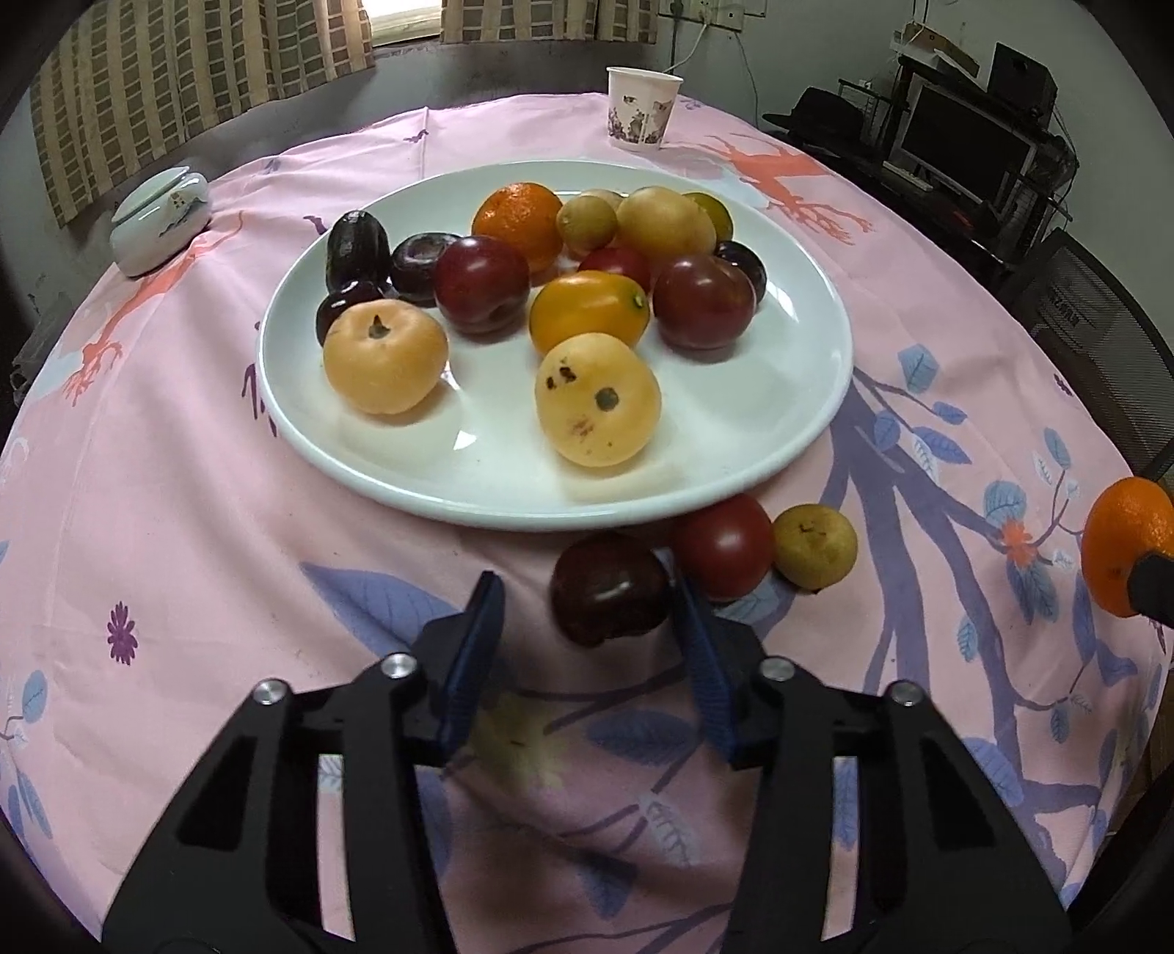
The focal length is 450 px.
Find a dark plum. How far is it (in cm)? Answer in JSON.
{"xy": [610, 599], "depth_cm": 10.7}
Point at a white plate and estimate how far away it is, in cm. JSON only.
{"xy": [478, 507], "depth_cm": 10.4}
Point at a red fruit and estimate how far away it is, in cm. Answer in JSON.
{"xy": [723, 544], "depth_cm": 11.4}
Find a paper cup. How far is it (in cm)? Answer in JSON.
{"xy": [643, 111], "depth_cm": 31.6}
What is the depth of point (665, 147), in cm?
35.4
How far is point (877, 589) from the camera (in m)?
0.129
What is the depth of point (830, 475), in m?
0.156
